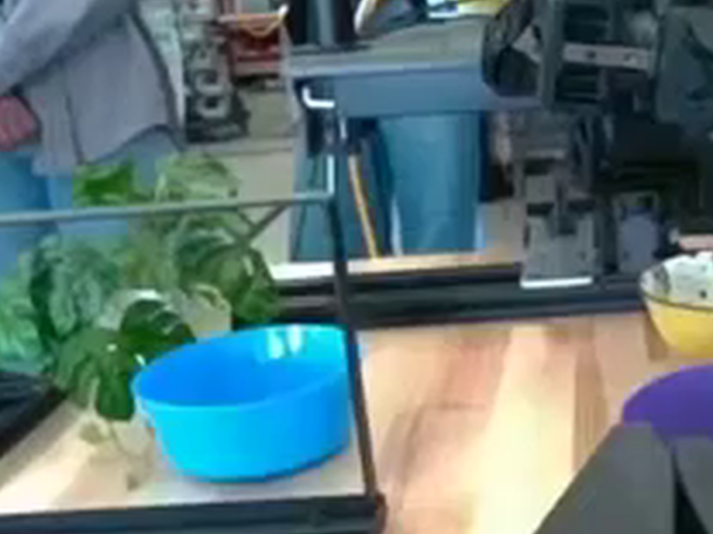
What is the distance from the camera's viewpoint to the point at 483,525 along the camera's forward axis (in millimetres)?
549

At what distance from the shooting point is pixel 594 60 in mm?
697

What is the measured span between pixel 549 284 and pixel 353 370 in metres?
0.243

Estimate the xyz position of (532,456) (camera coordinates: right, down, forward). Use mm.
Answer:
(96, 103, 599)

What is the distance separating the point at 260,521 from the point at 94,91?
1.091m

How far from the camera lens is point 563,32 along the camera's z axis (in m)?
0.695

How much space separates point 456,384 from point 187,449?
0.165 meters

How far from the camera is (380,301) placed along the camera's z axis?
0.835 m

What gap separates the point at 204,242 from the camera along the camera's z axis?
72.7 cm

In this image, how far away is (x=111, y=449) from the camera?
69.7 centimetres

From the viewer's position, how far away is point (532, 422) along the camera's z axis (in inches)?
25.05

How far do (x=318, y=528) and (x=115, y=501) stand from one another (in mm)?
133

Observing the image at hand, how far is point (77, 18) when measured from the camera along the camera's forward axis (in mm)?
1513

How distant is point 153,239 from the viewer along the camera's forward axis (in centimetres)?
72.4

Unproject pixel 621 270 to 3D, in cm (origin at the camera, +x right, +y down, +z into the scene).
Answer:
(19.3, 0.2, 79.1)

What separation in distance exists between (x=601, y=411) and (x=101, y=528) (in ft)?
0.898

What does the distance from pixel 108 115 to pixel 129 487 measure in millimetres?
1013

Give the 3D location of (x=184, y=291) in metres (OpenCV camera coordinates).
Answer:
(-0.102, 0.015, 0.727)
